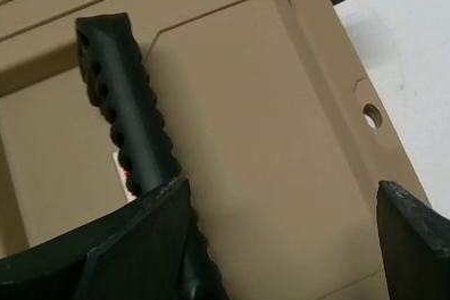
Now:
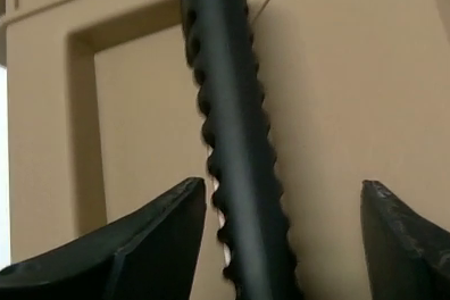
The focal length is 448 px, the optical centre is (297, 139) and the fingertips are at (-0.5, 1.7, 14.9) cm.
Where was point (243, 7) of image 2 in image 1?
[138, 54]
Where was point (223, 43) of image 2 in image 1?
[126, 86]
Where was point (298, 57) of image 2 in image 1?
[186, 87]
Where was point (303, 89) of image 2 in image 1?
[194, 113]
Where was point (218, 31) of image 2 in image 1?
[120, 76]
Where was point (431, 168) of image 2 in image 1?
[301, 162]
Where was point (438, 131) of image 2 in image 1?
[303, 134]
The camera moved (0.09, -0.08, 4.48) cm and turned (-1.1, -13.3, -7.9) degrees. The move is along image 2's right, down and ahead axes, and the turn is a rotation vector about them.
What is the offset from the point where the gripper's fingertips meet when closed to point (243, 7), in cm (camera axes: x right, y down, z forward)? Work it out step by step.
Same point in image 1: (138, 54)
Lens distortion: small
Without the rotation = (138, 54) rotated by (1.1, 13.3, 7.9) degrees = (260, 36)
Disparity in y = 36 - 7 = 29 px
Pixels from centre = 36 - 139 = -103 px
Depth = (focal length * move down - pixels from centre * move ahead) / disparity = (448 * (-0.08) - (-103) * 4.48) / 29 = (-35.84 - (-461.44)) / 29 = 425.6 / 29 = 14.7 cm
Right of the camera = (x - centre x) * depth / focal length = (243 - 297) * 14.7 / 448 = -1.8 cm
Down from the camera = (y - centre y) * depth / focal length = (7 - 139) * 14.7 / 448 = -4.3 cm
Offset = (right, down, depth) - fingertips = (-1.8, -4.3, 14.7) - (-0.5, 1.7, 14.9) = (-1.3, -6.0, -0.2) cm
Between the fingers? no
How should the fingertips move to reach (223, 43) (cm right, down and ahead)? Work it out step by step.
Same point in image 1: (126, 86)
Lens distortion: small
Without the rotation = (126, 86) rotated by (1.1, 13.3, 7.9) degrees = (245, 66)
Disparity in y = 66 - 43 = 23 px
Pixels from centre = 66 - 139 = -73 px
Depth = (focal length * move down - pixels from centre * move ahead) / disparity = (448 * (-0.08) - (-73) * 4.48) / 23 = (-35.84 - (-327.04)) / 23 = 291.2 / 23 = 12.7 cm
Right of the camera = (x - centre x) * depth / focal length = (223 - 297) * 12.7 / 448 = -2.1 cm
Down from the camera = (y - centre y) * depth / focal length = (43 - 139) * 12.7 / 448 = -2.7 cm
Offset = (right, down, depth) - fingertips = (-2.1, -2.7, 12.7) - (-0.5, 1.7, 14.9) = (-1.6, -4.4, -2.2) cm
Between the fingers? no
